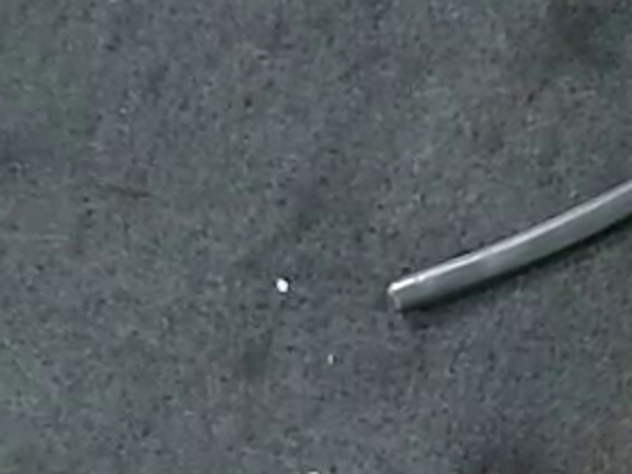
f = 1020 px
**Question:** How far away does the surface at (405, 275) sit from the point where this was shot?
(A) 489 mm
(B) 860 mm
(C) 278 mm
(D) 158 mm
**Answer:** (D)

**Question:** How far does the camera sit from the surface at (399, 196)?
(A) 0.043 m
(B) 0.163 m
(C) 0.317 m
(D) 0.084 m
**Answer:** (B)

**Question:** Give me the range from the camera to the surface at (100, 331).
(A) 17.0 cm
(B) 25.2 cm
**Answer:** (A)

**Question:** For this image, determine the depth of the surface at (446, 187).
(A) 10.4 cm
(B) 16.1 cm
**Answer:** (B)

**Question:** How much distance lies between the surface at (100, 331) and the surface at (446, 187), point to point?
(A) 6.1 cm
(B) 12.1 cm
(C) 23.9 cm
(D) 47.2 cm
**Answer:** (A)

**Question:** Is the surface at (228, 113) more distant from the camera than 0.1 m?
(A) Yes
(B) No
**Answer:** (A)

